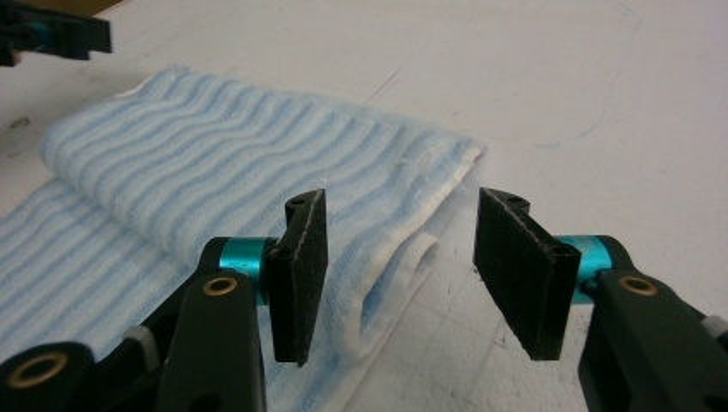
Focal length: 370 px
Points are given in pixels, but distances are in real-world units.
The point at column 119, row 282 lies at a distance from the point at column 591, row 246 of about 208 mm.
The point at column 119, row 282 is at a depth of 189 mm.
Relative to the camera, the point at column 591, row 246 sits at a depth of 79 mm.
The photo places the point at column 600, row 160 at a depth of 184 mm.
